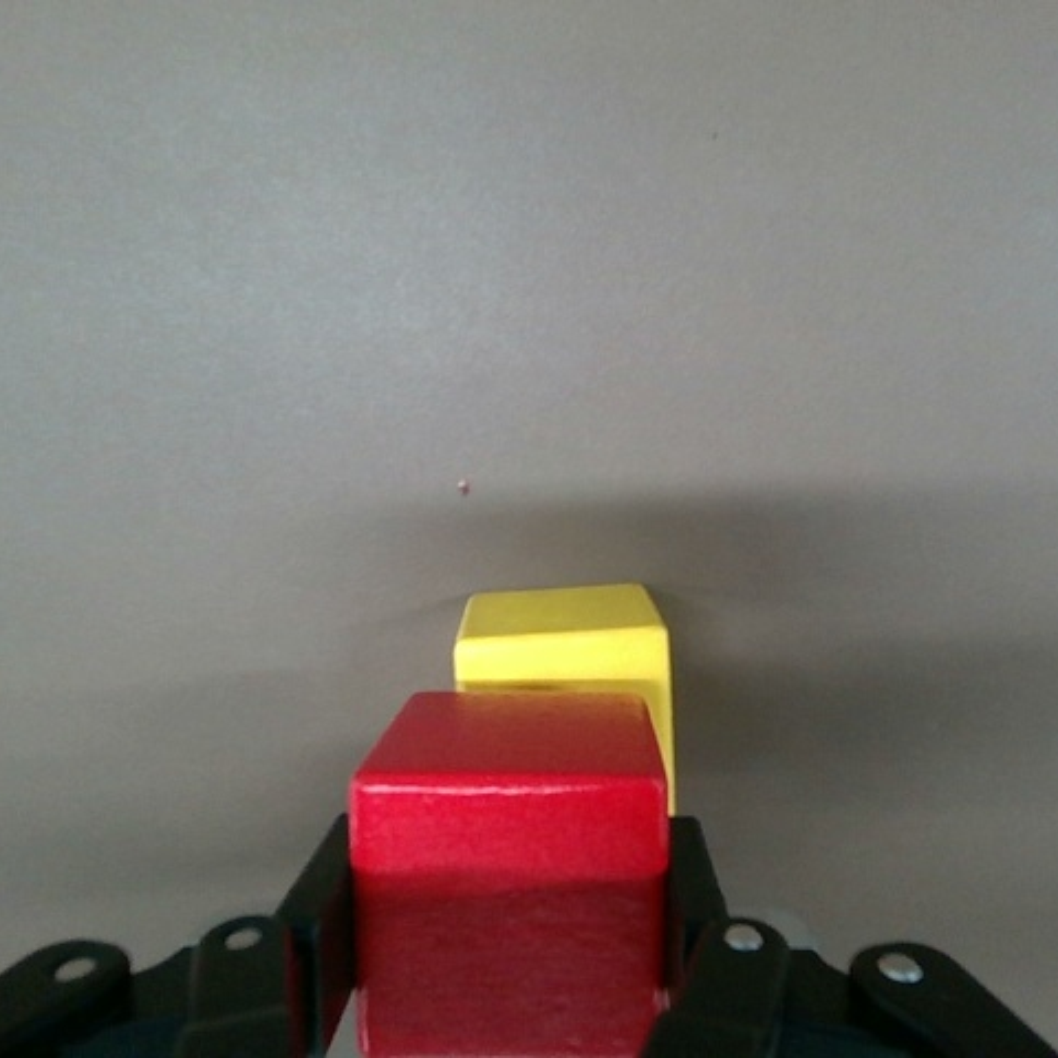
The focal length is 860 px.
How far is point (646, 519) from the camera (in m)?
0.238
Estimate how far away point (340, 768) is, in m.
0.248
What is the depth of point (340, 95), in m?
0.217
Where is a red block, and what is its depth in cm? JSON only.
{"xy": [510, 816], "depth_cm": 13.7}
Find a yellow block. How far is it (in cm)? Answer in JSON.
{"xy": [554, 638], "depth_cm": 19.4}
